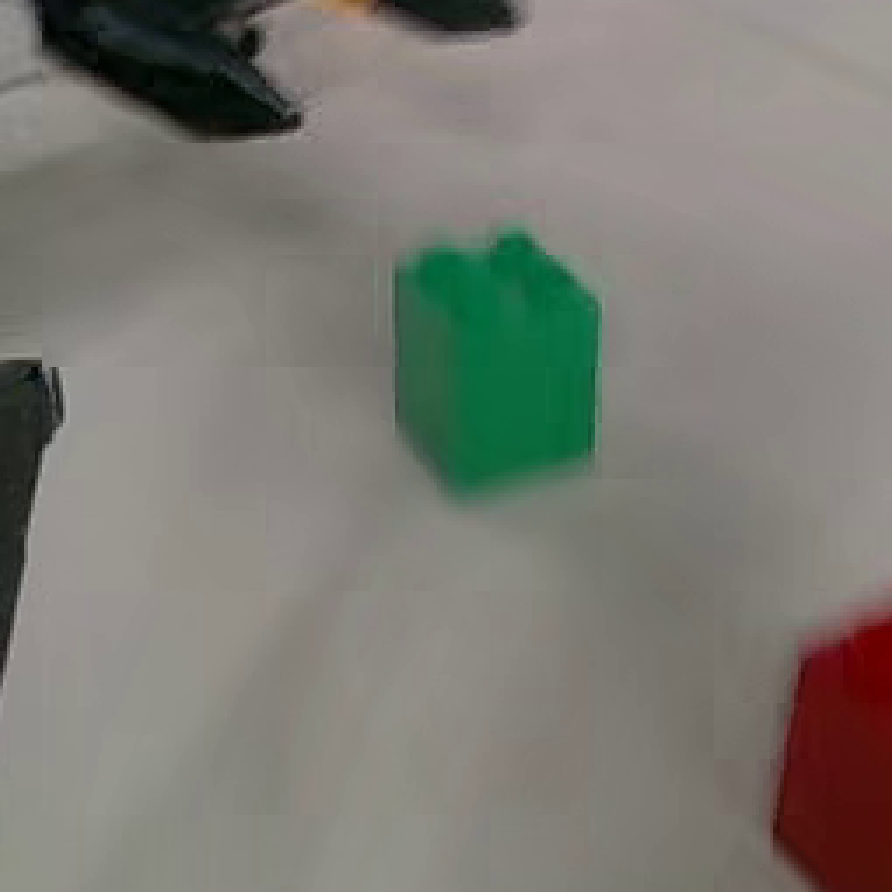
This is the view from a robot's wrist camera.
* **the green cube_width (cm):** 4.0
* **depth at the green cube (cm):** 25.8
